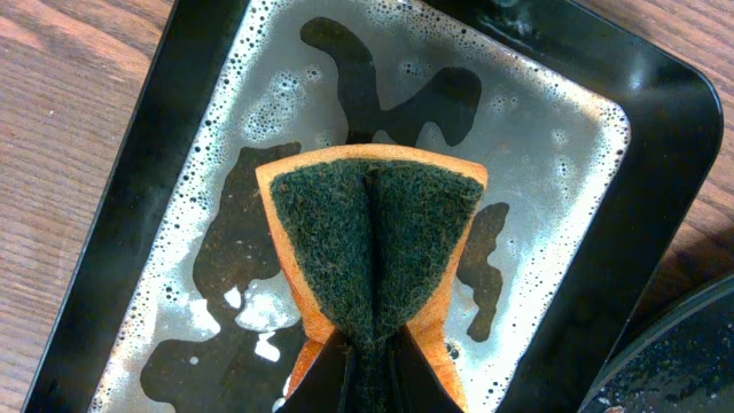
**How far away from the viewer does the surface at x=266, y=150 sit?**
Around 0.155m.

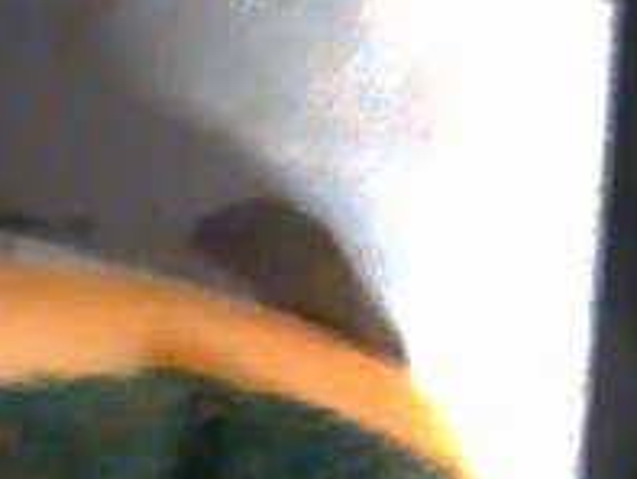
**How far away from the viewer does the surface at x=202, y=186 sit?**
Around 0.098m.

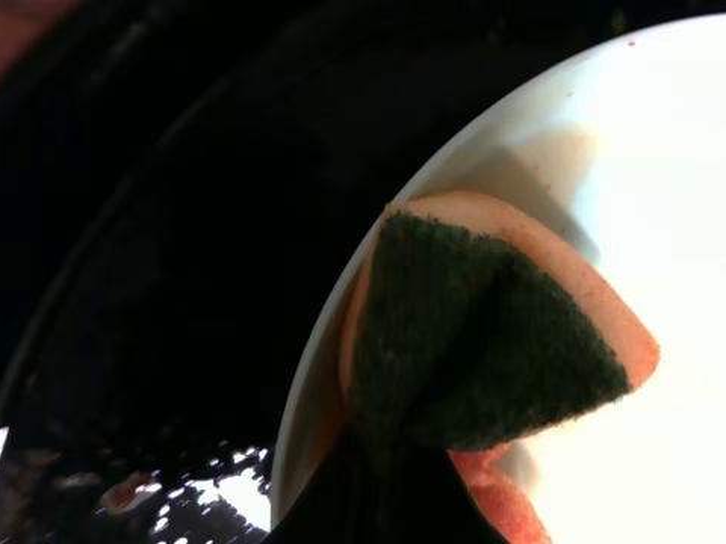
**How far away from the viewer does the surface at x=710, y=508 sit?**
Around 0.121m.

